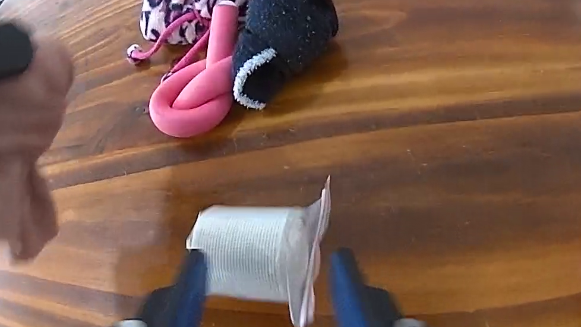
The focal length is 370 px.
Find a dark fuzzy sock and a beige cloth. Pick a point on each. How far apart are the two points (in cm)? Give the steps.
Dark fuzzy sock: pixel (293, 18), depth ~ 16.9 cm
Beige cloth: pixel (2, 123), depth ~ 9.6 cm
Offset in the image plane ~ 11.5 cm
Depth offset = 16.9 - 9.6 = 7.3 cm
Distance = sqrt(offset in the image plane**2 + depth offset**2) = sqrt(11.5**2 + 7.3**2) = 13.6 cm
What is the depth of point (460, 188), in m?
0.15
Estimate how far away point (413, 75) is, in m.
0.18
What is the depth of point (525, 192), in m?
0.13
